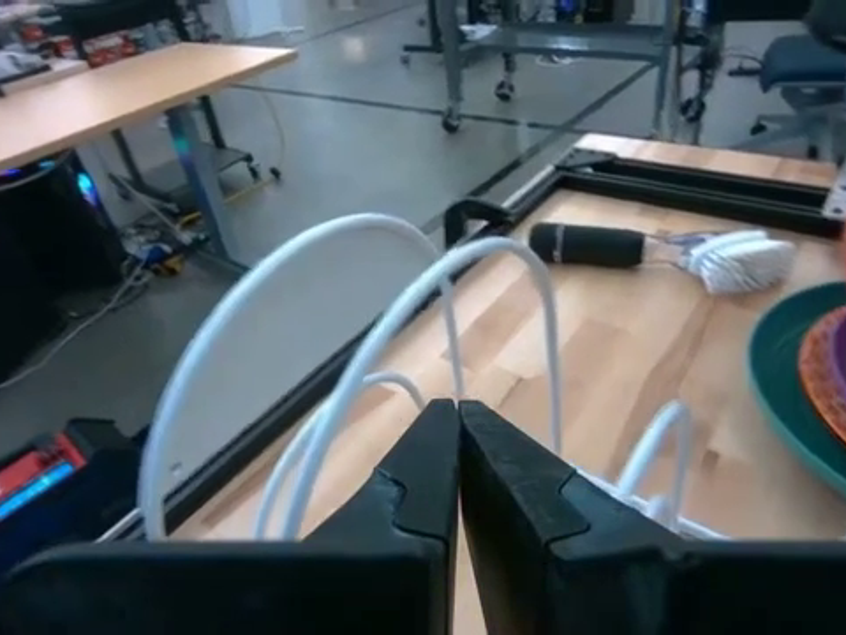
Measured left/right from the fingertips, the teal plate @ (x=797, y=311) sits 11.4 inches to the right.
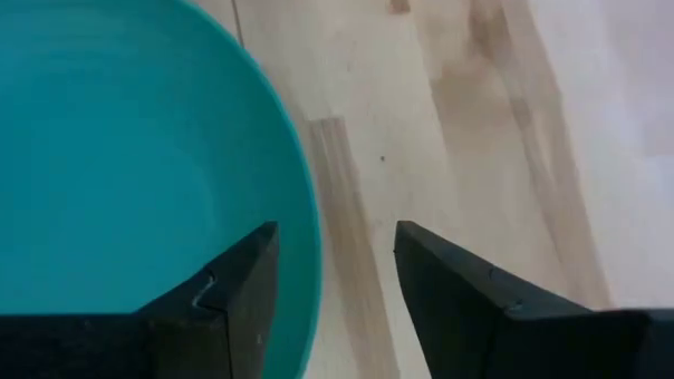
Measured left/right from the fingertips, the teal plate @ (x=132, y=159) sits 3.9 inches to the left.
